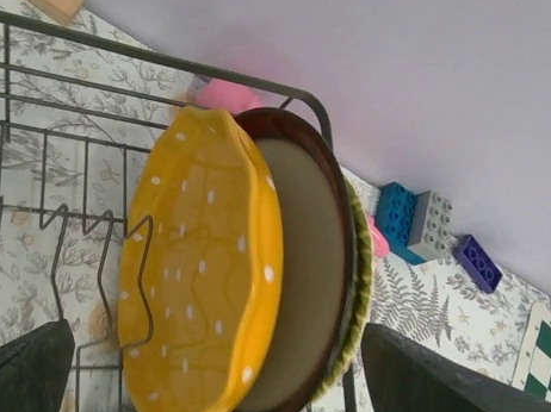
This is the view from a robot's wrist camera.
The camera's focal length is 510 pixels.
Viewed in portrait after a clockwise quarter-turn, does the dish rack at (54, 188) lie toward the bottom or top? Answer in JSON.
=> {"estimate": "top"}
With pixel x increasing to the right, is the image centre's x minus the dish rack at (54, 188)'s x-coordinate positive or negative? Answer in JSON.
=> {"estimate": "positive"}
